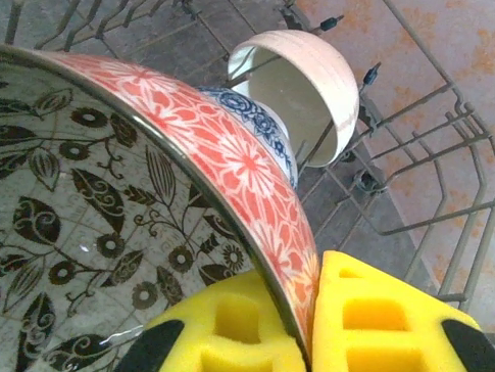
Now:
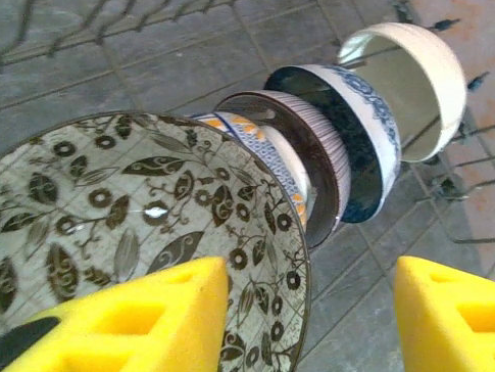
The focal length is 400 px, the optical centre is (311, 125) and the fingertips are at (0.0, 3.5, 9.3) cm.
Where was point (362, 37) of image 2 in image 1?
[246, 50]
